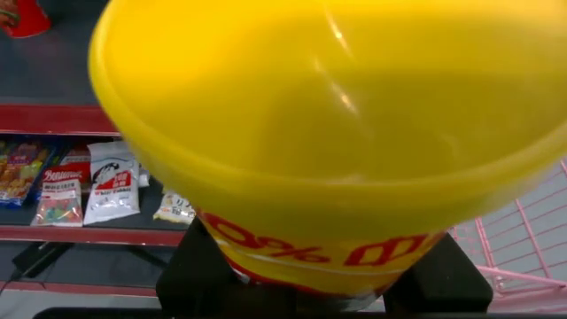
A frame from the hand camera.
### hey which is further back, the red chip can at pixel (29, 19) or point (139, 217)
Answer in a sentence.
Out of the red chip can at pixel (29, 19) and point (139, 217), the one further from the camera is point (139, 217).

### Which is the more distant of point (28, 276) and point (89, 210)? Answer in a sentence.
In terms of distance to the camera, between point (28, 276) and point (89, 210) the larger belongs to point (28, 276).

### What distance separates point (171, 231) from the camera in centimeters? Tell me briefly.
In camera coordinates, point (171, 231) has a depth of 70.6 cm.

### Please estimate how far the red chip can at pixel (29, 19) lies from point (28, 276). (Unit: centimeters) Answer in a sentence.
Point (28, 276) lies at a distance from the red chip can at pixel (29, 19) of about 99.4 cm.

### 60 cm — is point (110, 252) closer than that to the camera? Return a boolean.
False

